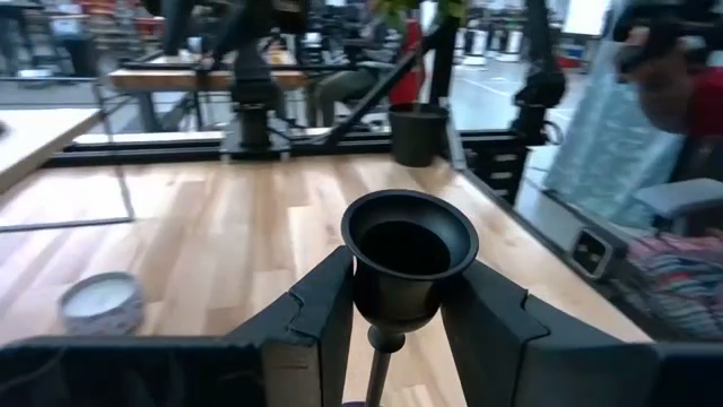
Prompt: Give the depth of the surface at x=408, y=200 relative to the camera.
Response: The surface at x=408, y=200 is at a depth of 9.9 centimetres.

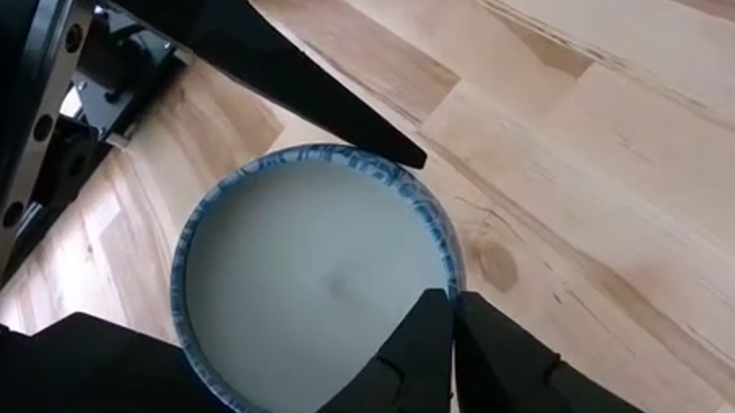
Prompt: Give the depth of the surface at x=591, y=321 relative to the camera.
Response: The surface at x=591, y=321 is at a depth of 21.7 centimetres.

